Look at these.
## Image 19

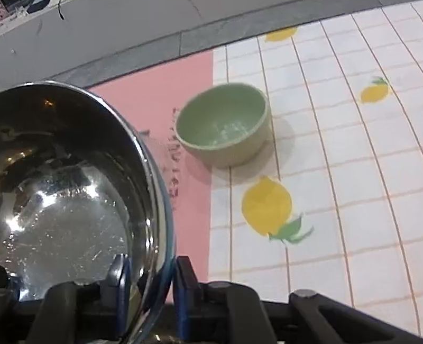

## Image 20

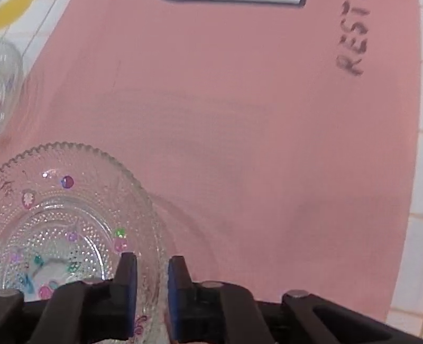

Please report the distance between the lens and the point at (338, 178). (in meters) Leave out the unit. 0.204
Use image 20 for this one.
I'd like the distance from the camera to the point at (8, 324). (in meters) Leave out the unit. 0.073
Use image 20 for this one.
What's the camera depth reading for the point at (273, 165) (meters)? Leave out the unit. 0.216
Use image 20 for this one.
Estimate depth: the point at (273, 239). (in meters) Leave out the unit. 0.200
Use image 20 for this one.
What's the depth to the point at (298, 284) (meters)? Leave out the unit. 0.188
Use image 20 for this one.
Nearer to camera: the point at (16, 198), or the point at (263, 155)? point at (16, 198)
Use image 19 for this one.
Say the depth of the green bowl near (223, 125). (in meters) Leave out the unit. 0.439
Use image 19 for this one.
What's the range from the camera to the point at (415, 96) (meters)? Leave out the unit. 0.399
